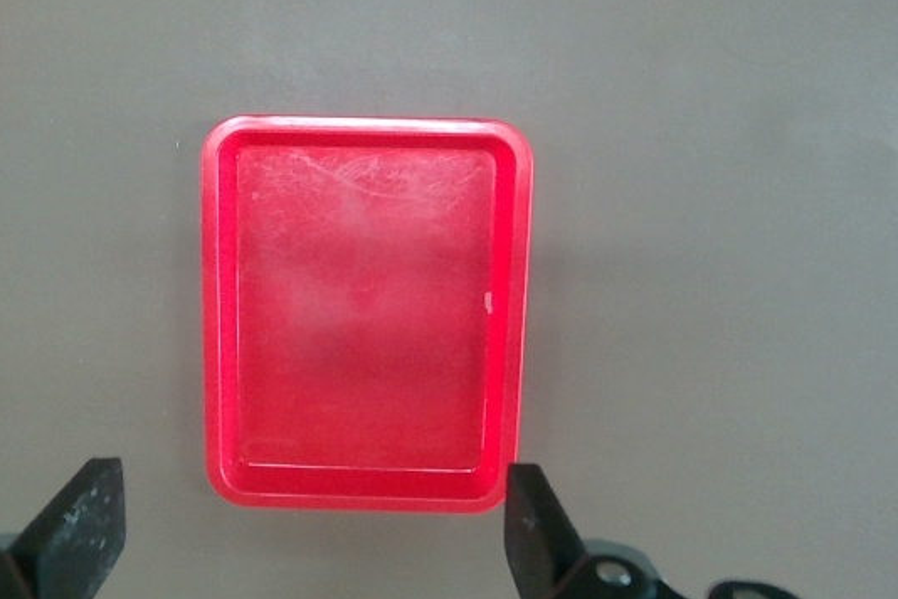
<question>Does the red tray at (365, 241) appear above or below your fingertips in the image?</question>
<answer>Above</answer>
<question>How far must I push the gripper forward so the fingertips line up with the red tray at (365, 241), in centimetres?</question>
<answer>Around 39.8 cm</answer>
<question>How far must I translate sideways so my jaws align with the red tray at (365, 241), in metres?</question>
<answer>0.016 m to the right</answer>
